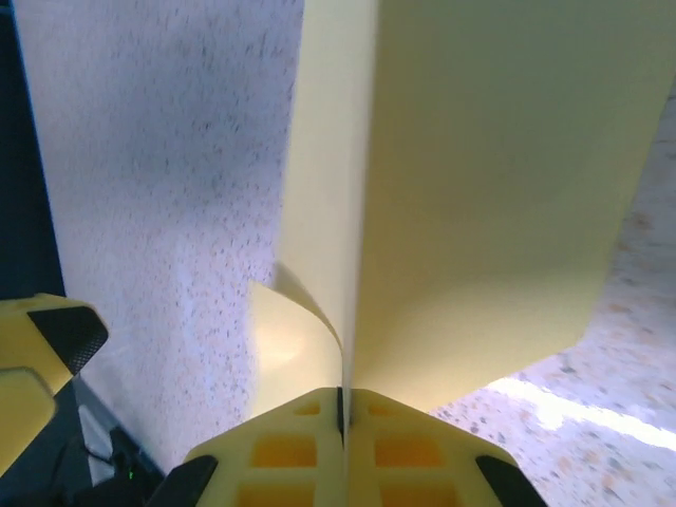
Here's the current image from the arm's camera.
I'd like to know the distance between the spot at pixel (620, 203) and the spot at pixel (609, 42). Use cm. 3.8 cm
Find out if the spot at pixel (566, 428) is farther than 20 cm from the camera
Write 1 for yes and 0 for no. 0
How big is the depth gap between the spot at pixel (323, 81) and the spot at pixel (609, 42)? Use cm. 7.0 cm
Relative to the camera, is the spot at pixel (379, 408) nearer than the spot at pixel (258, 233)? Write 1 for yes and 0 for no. 1
